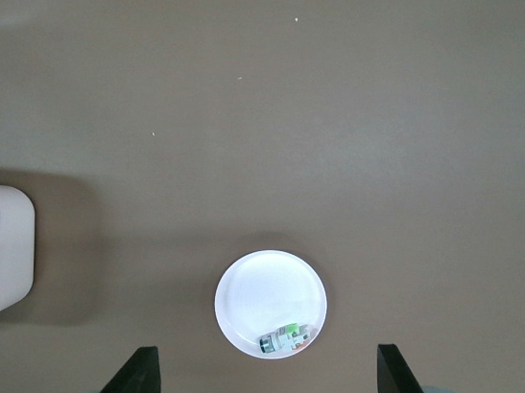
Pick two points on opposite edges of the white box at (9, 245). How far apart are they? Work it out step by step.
True size ≈ 18.4 cm
Endpoints: (9, 187), (9, 306)
Size in the image = 306 − 187 = 119 px
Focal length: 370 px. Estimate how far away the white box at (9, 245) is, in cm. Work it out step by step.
Depth = focal length × true size ÷ size in the image = 370 × 18.4 ÷ 119 = 57.2 cm
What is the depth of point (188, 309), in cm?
63.1
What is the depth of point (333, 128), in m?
0.60
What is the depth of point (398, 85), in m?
0.59
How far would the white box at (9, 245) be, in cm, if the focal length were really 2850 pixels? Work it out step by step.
Depth = focal length × true size ÷ size in the image = 2850 × 18.4 ÷ 119 = 440.7 cm
